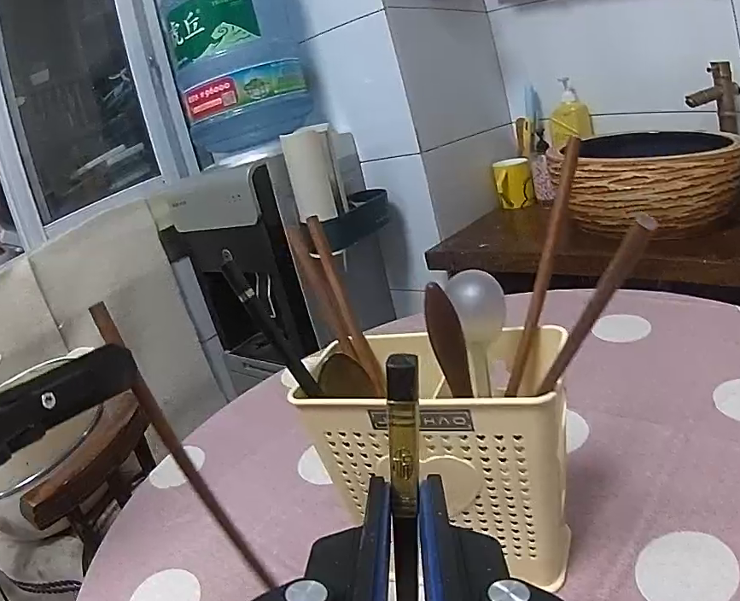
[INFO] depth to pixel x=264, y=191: 908 millimeters
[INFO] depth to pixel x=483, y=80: 1139 millimeters
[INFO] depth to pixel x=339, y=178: 910 millimeters
